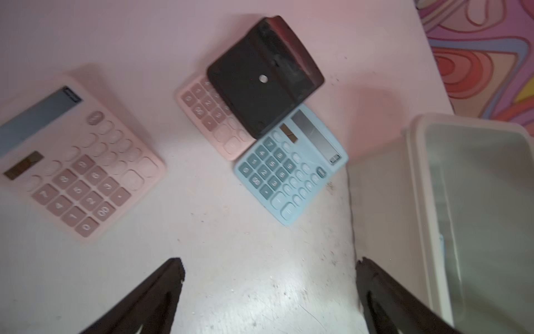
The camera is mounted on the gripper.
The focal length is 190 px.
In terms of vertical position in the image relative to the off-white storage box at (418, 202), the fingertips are further down.
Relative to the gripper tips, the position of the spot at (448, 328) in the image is lower.
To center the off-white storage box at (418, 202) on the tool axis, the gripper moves 16 centimeters to the right and 4 centimeters down.
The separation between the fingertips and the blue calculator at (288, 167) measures 19 centimeters.
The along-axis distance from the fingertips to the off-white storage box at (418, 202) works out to 10 centimeters.
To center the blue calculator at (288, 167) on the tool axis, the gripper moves 3 centimeters to the right and 4 centimeters down.
